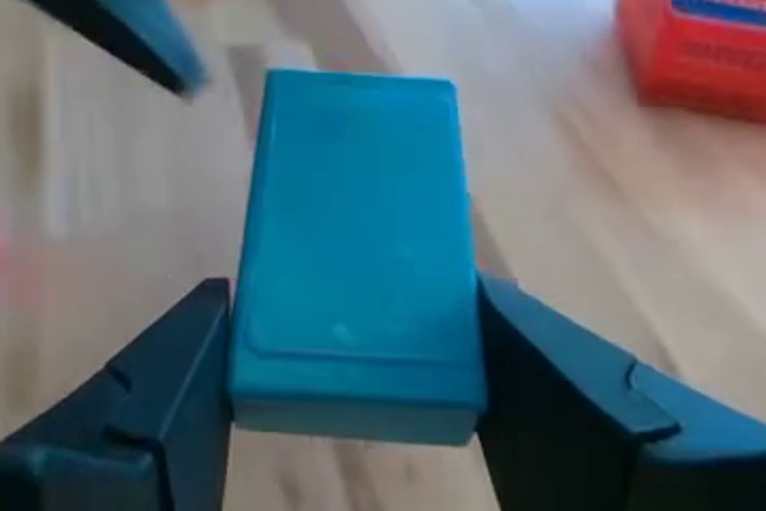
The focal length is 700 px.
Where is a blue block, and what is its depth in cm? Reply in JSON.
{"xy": [356, 341], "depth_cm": 9.0}
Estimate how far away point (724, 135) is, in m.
0.345
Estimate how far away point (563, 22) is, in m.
0.404
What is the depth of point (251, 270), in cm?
9.7
